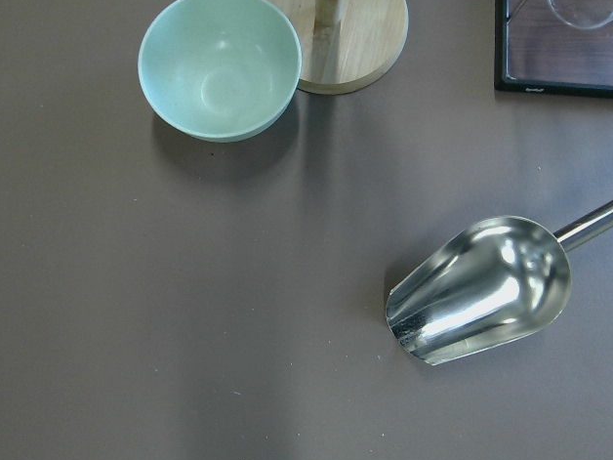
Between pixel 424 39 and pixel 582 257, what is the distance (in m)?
0.249

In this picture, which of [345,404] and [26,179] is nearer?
[345,404]

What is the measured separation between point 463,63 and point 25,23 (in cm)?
42.7

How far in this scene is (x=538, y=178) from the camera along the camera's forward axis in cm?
41.1

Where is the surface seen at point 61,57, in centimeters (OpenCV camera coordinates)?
(-23.6, -16.7, 43.5)

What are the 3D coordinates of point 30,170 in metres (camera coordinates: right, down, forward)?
(-0.254, -0.055, 0.417)

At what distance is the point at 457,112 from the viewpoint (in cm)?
42.2

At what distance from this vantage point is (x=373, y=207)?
408 mm

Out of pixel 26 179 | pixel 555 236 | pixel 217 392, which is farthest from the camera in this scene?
pixel 26 179

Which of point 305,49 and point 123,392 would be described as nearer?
point 123,392

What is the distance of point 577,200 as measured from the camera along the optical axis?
1.337 ft

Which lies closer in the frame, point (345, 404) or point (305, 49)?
point (345, 404)

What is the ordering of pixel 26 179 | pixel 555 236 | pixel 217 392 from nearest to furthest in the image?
1. pixel 555 236
2. pixel 217 392
3. pixel 26 179

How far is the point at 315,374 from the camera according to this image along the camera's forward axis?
0.385 metres

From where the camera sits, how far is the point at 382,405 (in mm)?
381

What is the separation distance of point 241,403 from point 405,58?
1.146ft

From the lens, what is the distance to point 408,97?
425mm

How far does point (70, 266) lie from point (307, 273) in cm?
21.1

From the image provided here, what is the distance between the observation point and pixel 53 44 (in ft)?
1.436

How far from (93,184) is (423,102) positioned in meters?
0.315

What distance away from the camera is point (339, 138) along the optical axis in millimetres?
419

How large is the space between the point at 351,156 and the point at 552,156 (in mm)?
185

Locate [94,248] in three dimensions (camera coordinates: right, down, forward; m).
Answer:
(-0.190, 0.017, 0.404)
